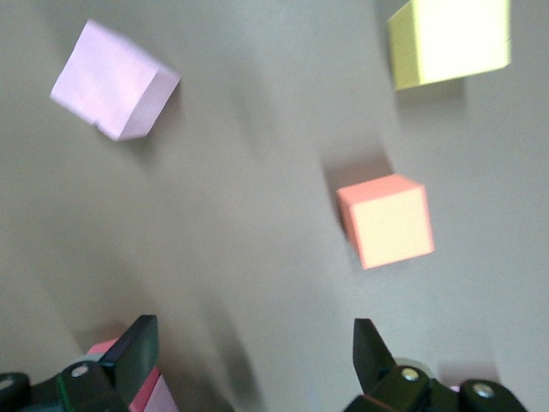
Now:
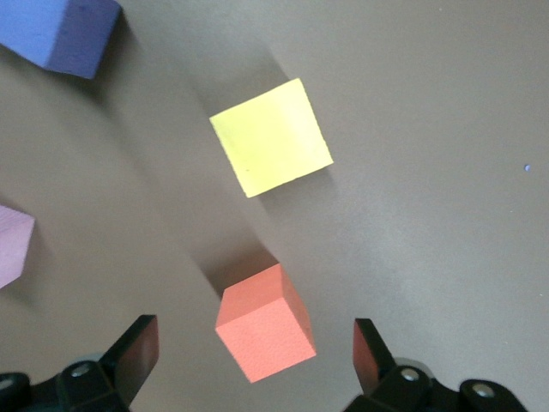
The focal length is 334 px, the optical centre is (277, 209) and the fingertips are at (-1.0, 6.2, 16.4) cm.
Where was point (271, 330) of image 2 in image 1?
[399, 217]
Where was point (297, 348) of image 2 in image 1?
[416, 241]
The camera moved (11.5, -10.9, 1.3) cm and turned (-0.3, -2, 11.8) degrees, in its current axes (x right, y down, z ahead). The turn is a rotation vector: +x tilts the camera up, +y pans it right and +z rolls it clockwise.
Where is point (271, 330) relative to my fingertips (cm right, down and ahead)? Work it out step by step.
Match in image 1: (399, 217)
Lens distortion: small
Corrected for the turn = (399, 217) rotated by (0.3, 2, -11.8) degrees = (411, 189)
Shift in y = 189 - 330 = -141 px
Pixels from centre = 189 - 209 = -20 px
Depth = (focal length * move down - pixels from centre * move ahead) / shift = (334 * (-10.9) - (-20) * 1.3) / (-141) = (-3640.6 - (-26)) / (-141) = -3614.6 / (-141) = 25.6 cm
Right of the camera = (x - centre x) * depth / focal length = (271 - 277) * 25.6 / 334 = -0.5 cm
Down from the camera = (y - centre y) * depth / focal length = (330 - 209) * 25.6 / 334 = 9.3 cm
From the fingertips = (right, down, depth) - fingertips = (-0.5, 9.3, 25.6) - (-1.0, 6.2, 16.4) = (0.5, 3.1, 9.2) cm
Would the fingertips close on that exact spot? no
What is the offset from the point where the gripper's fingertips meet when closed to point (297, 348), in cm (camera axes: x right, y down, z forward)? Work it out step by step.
Match in image 1: (416, 241)
Lens distortion: small
Corrected for the turn = (416, 241) rotated by (0.3, 2, -11.8) degrees = (433, 209)
Shift in y = 209 - 348 = -139 px
Pixels from centre = 209 - 209 = 0 px
Depth = (focal length * move down - pixels from centre * move ahead) / shift = (334 * (-10.9) - 0 * 1.3) / (-139) = (-3640.6 - 0) / (-139) = -3640.6 / (-139) = 26.2 cm
Right of the camera = (x - centre x) * depth / focal length = (297 - 277) * 26.2 / 334 = 1.6 cm
Down from the camera = (y - centre y) * depth / focal length = (348 - 209) * 26.2 / 334 = 10.9 cm
From the fingertips = (right, down, depth) - fingertips = (1.6, 10.9, 26.2) - (-1.0, 6.2, 16.4) = (2.6, 4.7, 9.8) cm
Would the fingertips close on that exact spot? no
